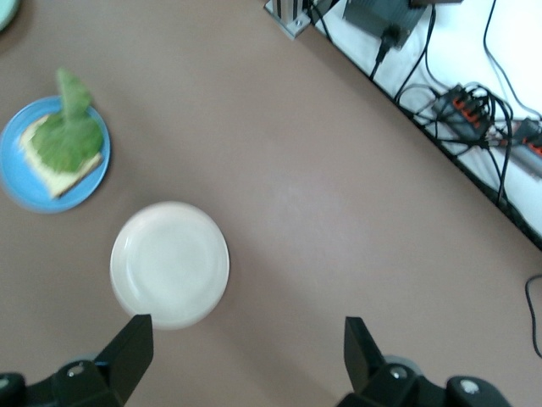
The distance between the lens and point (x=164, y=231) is 55.9 cm.
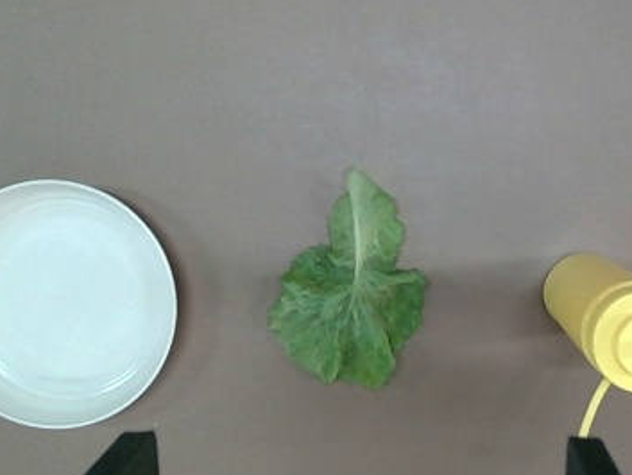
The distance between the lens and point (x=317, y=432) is 58.8 cm.
